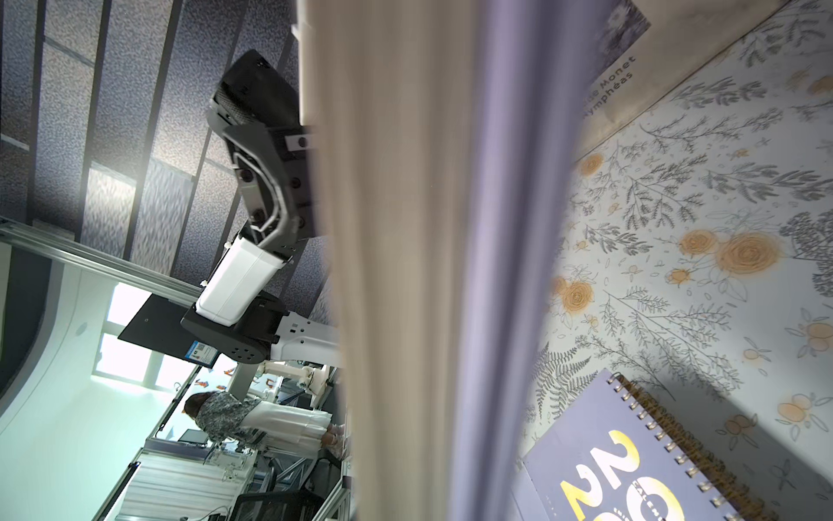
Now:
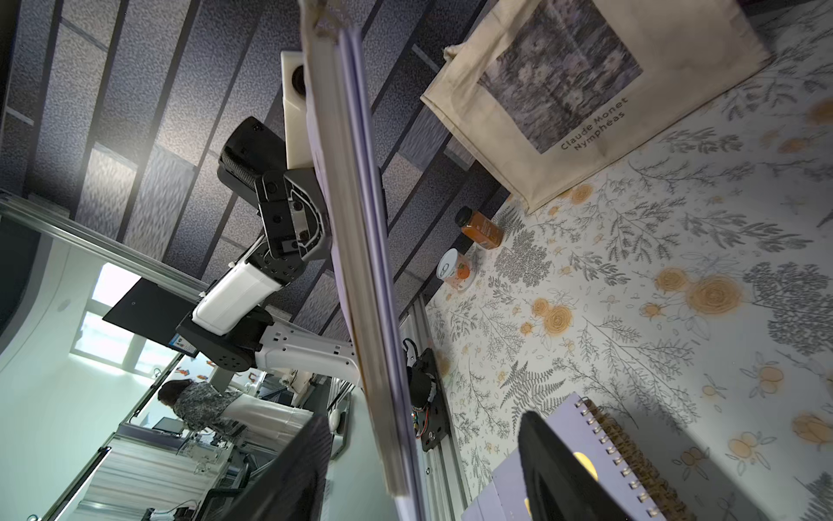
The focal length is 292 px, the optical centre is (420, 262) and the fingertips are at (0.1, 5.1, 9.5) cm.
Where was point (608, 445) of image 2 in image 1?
[648, 420]
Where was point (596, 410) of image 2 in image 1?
[630, 385]
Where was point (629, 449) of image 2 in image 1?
[669, 423]
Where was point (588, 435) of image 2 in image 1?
[625, 412]
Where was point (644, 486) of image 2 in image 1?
[691, 461]
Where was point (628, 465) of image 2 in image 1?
[672, 440]
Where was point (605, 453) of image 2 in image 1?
[645, 429]
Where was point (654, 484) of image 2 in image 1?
[701, 458]
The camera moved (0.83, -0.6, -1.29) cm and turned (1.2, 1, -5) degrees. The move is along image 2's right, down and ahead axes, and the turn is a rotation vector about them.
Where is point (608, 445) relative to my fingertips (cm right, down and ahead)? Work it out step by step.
Same point in image 1: (648, 420)
Lens distortion: small
Corrected for the turn = (648, 420) rotated by (-1.2, -1, 5) degrees = (628, 445)
Parallax in x = 628 - 608 = 20 px
Pixels from centre = 628 - 420 = 208 px
Depth = (focal length * move right - pixels from centre * move ahead) / parallax = (292 * 0.83 - 208 * (-1.29)) / 20 = (242.36 - (-268.32)) / 20 = 510.68 / 20 = 25.5 cm
Right of the camera ~ 16.5 cm
Down from the camera ~ 14.9 cm
From the fingertips = (right, down, depth) - fingertips = (16.5, 14.9, 25.5) - (0.1, 5.1, 9.5) = (16.4, 9.8, 16.0) cm
Between the fingers? no
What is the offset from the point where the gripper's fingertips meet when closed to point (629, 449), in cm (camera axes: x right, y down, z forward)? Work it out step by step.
Same point in image 1: (669, 423)
Lens distortion: small, but non-square pixels can throw off triangulation
Depth by eye ~ 25.9 cm
Right of the camera ~ 18.6 cm
Down from the camera ~ 15.5 cm
From the fingertips = (right, down, depth) - fingertips = (18.6, 15.5, 25.9) - (0.1, 5.1, 9.5) = (18.5, 10.4, 16.4) cm
Between the fingers? no
